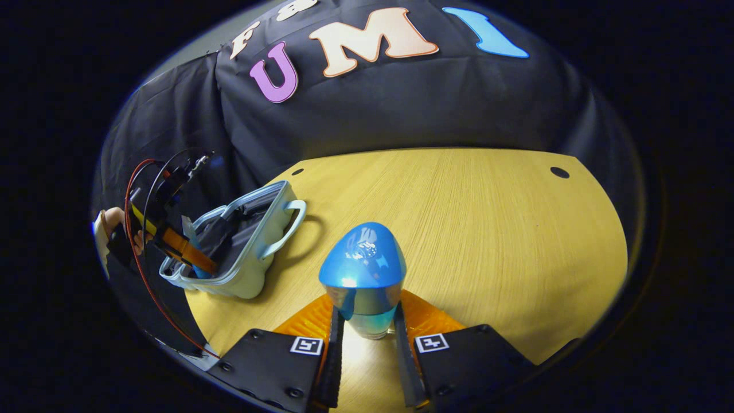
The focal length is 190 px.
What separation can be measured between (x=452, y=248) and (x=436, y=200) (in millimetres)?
128

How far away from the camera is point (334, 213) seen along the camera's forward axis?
391 mm

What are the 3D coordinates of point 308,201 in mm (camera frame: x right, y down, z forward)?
(-157, -36, 474)

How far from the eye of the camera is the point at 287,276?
10.85 inches

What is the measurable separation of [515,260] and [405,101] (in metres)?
0.52

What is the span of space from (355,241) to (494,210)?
11.21 inches

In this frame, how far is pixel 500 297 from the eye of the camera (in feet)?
0.49

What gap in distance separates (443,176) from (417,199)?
0.362 ft

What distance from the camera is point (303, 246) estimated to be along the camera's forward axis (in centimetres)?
32.8

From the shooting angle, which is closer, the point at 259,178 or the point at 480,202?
the point at 480,202

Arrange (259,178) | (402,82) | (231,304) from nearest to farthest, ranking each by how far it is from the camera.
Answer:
(231,304) < (402,82) < (259,178)

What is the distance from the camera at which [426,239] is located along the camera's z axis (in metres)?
0.26

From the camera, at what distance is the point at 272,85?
20.55 inches

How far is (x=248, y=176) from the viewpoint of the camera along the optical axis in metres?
0.96

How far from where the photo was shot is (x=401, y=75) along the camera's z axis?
1.254ft

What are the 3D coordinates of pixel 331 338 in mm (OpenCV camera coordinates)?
(-18, 71, 72)

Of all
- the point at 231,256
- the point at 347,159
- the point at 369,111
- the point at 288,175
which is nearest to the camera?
the point at 231,256

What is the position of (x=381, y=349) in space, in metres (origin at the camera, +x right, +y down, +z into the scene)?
(0.015, 0.165, 0.147)

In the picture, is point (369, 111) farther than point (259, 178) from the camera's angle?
No

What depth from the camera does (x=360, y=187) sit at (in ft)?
1.48

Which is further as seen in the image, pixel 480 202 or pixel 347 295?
pixel 480 202

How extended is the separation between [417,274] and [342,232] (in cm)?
16.6

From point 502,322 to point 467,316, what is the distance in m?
0.04
